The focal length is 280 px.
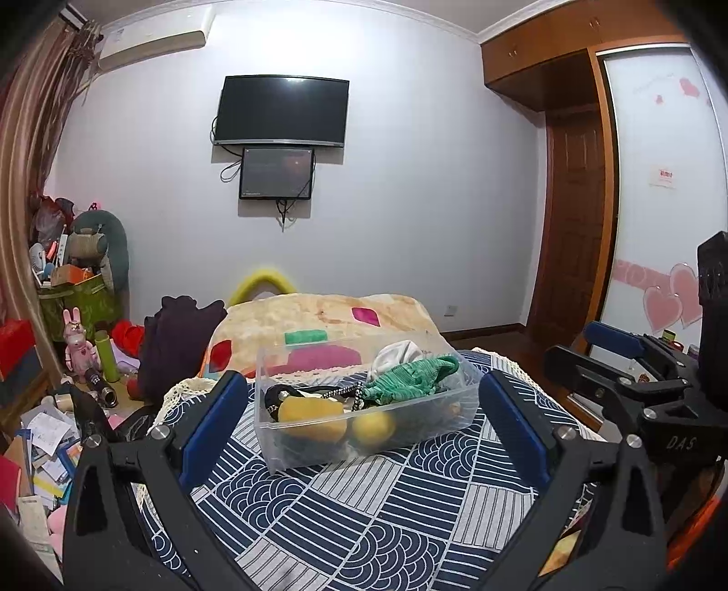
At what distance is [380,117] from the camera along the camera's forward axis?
146.8 centimetres

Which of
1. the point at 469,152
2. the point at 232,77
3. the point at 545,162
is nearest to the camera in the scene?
the point at 232,77

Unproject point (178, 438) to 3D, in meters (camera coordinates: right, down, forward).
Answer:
(-0.057, 0.045, 0.064)

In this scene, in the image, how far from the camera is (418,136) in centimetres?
157.2

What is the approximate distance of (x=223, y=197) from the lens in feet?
4.439

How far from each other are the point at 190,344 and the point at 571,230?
7.962 ft

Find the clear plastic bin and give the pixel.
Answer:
(365,410)

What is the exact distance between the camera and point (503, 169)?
182.6 cm

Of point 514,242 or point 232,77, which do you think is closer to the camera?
point 232,77

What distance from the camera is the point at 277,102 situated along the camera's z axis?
47.98 inches

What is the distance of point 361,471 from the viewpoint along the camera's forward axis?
25.0 centimetres

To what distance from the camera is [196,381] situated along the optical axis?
37.0cm

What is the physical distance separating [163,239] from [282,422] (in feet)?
5.222

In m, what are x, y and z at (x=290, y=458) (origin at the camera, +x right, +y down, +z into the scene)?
(-0.075, 0.165, 0.239)

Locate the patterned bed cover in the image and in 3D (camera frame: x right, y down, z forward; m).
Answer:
(365, 514), at (0.000, 0.203, 0.199)

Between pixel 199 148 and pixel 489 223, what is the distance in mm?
2013

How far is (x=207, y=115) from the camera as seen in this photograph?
116.4 cm

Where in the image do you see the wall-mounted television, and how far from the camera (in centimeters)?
[281, 110], 124.2 centimeters

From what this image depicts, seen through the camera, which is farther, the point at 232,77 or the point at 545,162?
the point at 545,162

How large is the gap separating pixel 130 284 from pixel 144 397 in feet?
3.819
